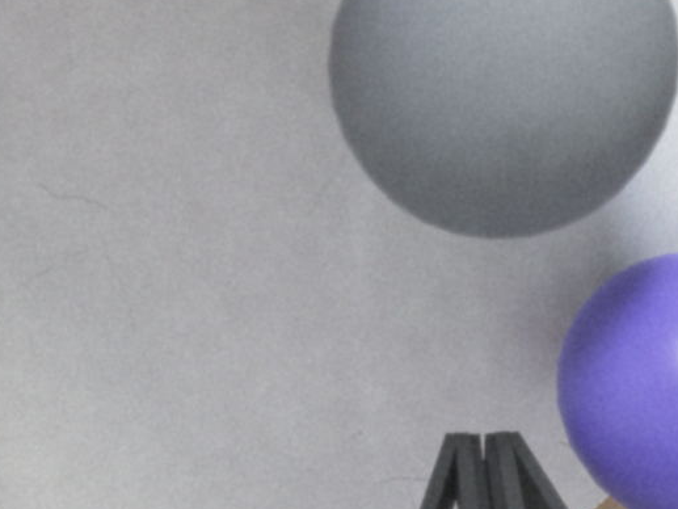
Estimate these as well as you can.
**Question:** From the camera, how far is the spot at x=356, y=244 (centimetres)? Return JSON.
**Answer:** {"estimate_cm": 13.0}

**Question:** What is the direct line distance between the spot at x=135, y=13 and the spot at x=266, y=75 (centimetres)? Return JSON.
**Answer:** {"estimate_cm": 2.1}

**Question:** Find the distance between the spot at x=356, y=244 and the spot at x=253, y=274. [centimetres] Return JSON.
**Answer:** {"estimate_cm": 1.9}

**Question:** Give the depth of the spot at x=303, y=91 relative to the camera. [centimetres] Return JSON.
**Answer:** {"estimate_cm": 11.8}

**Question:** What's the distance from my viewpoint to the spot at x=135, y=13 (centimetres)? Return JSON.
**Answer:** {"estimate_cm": 11.5}

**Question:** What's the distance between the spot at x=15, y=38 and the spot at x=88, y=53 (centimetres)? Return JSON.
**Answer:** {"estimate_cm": 1.1}

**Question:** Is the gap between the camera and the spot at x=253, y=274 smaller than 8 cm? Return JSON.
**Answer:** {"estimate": false}

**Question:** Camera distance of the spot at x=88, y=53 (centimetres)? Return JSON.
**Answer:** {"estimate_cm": 11.8}

